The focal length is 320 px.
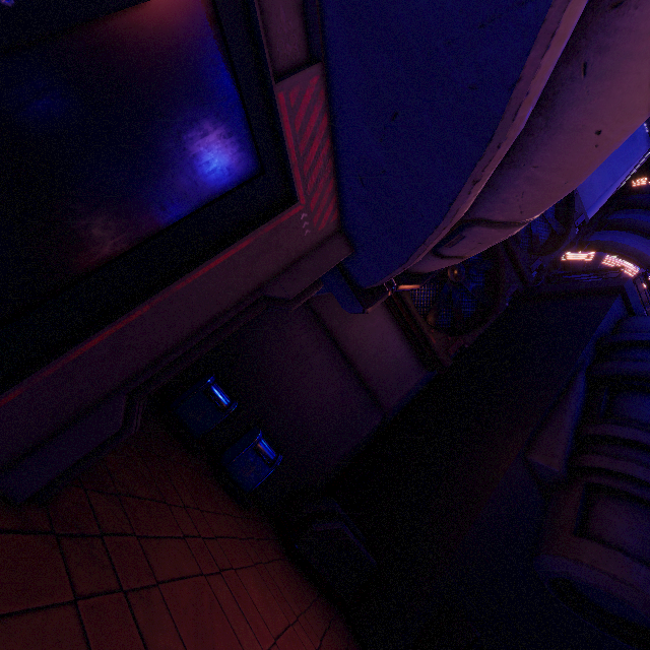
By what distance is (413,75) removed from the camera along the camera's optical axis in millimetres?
1515

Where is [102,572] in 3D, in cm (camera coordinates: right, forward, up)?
(-153, 223, -170)

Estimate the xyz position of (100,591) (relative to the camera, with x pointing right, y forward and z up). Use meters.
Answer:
(-1.45, 2.10, -1.72)

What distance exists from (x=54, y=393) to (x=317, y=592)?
7.33 metres

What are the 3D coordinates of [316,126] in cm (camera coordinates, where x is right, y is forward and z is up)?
(-5, 206, 126)

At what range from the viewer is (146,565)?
2691mm

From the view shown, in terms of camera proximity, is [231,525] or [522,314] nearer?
[231,525]

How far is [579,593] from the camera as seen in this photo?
725cm

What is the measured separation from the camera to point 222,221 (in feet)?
6.89

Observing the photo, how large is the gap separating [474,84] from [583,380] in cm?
1102

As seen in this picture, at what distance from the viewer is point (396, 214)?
2.19 metres

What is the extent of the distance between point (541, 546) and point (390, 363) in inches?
210

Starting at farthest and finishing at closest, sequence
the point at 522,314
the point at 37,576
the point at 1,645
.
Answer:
the point at 522,314 > the point at 37,576 > the point at 1,645

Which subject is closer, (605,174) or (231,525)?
(231,525)

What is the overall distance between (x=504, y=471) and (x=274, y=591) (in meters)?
6.27

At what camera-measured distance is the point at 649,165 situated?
27.3 metres

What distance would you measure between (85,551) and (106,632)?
0.53 meters

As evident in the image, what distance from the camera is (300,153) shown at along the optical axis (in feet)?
6.89

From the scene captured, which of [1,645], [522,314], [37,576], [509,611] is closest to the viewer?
[1,645]

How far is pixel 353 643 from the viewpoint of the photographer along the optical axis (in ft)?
21.3

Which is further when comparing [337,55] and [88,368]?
[88,368]

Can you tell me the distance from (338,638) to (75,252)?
7.48 m

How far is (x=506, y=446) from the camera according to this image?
28.7 ft
